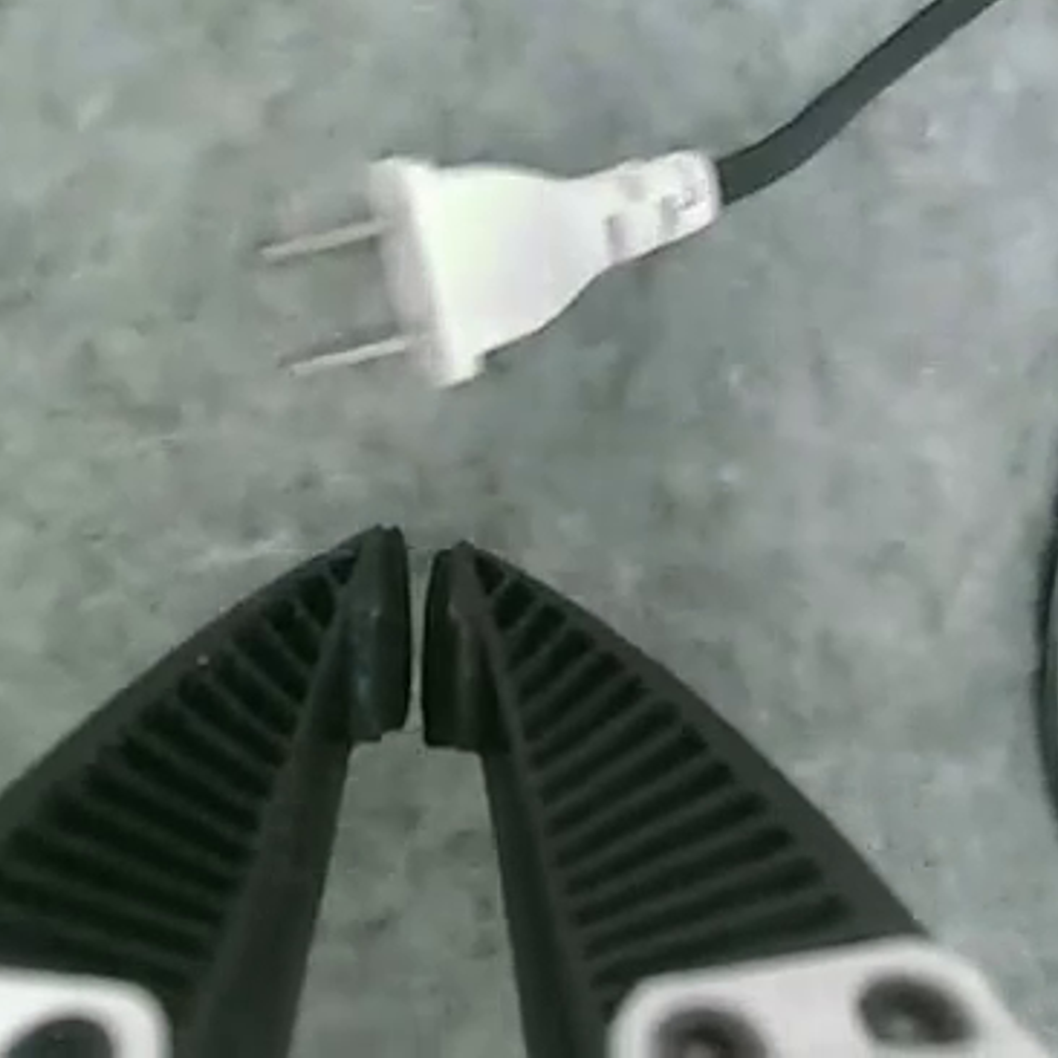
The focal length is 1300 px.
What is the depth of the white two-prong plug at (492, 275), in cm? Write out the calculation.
Real size ≈ 2.1 cm
Endpoints: (489, 166), (495, 348)
Size in the image = √((495 - 489)² + (348 - 166)²) = 182 px
Distance = focal length · real size / size in the image = 1300 · 2.1 / 182 = 15.0 cm
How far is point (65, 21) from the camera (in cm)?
13.0
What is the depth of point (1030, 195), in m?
0.198
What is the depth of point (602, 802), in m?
0.095
